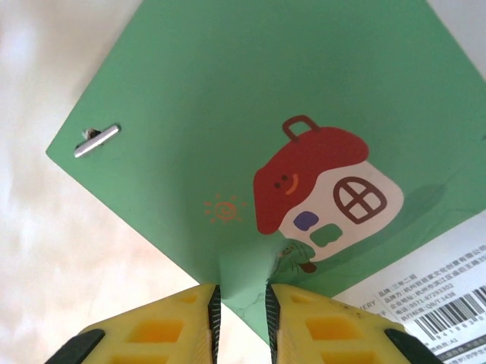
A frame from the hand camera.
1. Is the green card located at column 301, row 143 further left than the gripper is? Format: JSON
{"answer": false}
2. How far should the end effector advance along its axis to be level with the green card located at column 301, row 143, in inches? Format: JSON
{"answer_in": 0.3}
